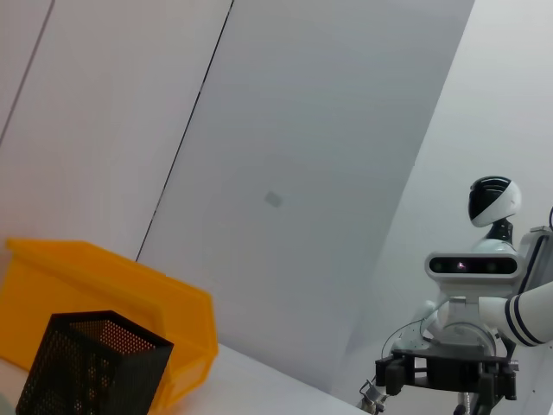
Question: Would the pen holder at [92, 367] be farther from the viewpoint than the trash can at [113, 295]?
Answer: No

Question: i need the depth for the point at [413, 272]
Tell me briefly.
Answer: Close to 227.6 centimeters.

Question: Please report the distance between the lens and the point at [528, 191]. Tell me briefly.
Answer: It's about 226.5 centimeters away.

Question: i need the depth for the point at [384, 340]
Tell me briefly.
Answer: Approximately 222.5 centimeters.

